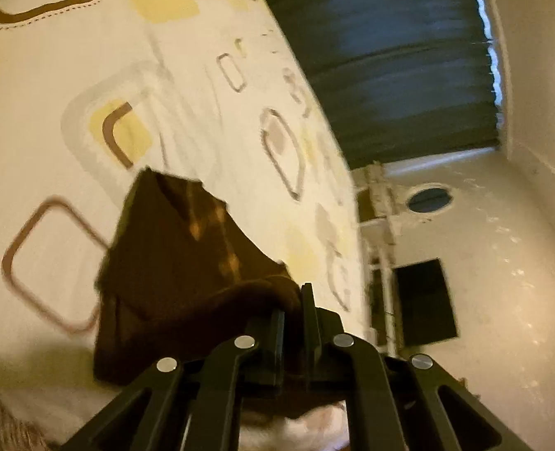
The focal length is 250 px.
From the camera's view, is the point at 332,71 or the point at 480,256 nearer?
the point at 480,256

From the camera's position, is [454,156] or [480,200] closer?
[480,200]

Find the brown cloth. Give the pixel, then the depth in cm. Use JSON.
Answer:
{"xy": [191, 265], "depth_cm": 29.3}

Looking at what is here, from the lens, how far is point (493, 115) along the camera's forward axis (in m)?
2.29

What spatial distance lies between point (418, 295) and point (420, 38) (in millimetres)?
2782

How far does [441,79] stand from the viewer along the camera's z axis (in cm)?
219.8

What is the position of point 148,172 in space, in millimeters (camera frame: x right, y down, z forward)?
(-151, -61, 263)

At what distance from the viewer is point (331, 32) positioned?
82.07 inches

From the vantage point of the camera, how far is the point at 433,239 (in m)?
2.44

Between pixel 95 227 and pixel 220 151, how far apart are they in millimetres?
269

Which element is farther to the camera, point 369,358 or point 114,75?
point 114,75

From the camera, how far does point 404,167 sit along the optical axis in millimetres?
3155

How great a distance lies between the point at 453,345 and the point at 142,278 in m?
2.47

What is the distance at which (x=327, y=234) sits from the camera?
889 mm

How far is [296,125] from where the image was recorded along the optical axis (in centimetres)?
88.4

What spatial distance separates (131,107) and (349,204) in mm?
1371

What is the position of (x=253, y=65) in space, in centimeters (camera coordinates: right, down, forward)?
(-7.9, -48.2, 65.3)

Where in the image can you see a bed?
(63,149)

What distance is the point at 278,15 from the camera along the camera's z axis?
1983 mm
